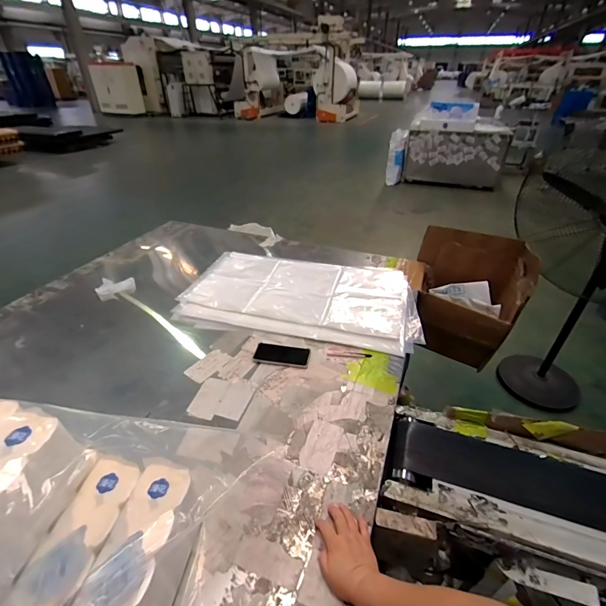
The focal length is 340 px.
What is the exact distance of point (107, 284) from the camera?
4.278 feet

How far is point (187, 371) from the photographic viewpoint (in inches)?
37.82

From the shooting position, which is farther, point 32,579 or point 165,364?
point 165,364

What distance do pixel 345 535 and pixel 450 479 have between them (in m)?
0.29

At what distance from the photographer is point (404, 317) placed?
3.741ft

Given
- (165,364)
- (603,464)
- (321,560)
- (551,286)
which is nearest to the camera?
(321,560)

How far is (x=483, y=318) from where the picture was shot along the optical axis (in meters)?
1.27

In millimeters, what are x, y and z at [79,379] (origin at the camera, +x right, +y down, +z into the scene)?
(-639, 219, 961)

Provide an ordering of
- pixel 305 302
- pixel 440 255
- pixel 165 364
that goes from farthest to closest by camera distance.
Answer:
pixel 440 255
pixel 305 302
pixel 165 364

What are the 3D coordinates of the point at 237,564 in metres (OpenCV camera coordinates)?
(-0.115, 0.458, 0.588)

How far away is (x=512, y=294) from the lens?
1.30 meters

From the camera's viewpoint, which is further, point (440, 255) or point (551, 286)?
point (551, 286)

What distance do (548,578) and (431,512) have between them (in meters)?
0.20

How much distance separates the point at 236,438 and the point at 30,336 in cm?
80.1

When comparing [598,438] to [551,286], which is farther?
[551,286]

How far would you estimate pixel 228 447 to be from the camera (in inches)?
30.33

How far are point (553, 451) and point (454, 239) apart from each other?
84.8 cm

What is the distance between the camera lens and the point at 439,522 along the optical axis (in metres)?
0.64

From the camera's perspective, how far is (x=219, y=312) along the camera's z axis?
3.791ft

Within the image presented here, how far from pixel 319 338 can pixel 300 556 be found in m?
0.58

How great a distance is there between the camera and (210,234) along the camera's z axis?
1691 millimetres

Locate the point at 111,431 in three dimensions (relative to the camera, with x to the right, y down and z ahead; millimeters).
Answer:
(-303, 203, 531)

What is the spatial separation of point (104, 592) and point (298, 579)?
296mm
